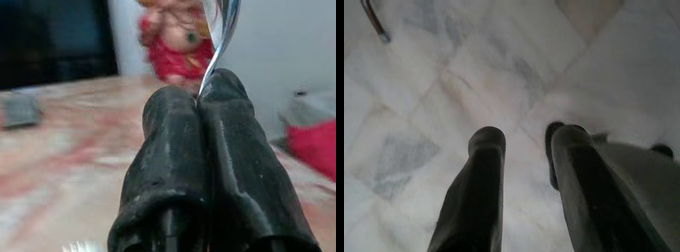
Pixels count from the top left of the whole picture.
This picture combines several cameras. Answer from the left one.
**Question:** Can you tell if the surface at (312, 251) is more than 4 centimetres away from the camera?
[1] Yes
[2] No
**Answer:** [1] Yes

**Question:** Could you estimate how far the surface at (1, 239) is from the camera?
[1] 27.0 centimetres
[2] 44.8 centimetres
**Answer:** [1] 27.0 centimetres

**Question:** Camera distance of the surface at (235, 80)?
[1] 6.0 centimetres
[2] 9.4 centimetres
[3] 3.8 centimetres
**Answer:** [2] 9.4 centimetres

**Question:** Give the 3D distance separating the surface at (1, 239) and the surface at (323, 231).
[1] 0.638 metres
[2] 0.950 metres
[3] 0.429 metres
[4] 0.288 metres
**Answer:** [4] 0.288 metres

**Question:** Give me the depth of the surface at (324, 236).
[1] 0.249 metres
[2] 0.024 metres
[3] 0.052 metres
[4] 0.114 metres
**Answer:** [1] 0.249 metres

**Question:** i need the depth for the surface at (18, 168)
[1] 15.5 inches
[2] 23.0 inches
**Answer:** [1] 15.5 inches

